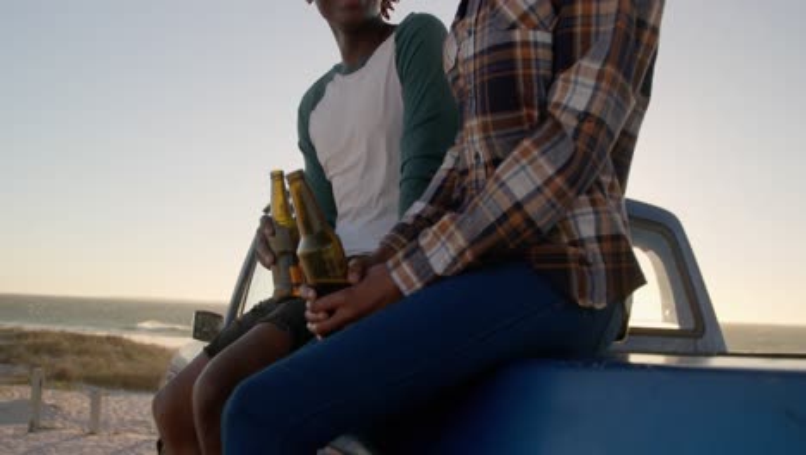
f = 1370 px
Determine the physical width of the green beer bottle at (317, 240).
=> Approximately 0.2 feet.
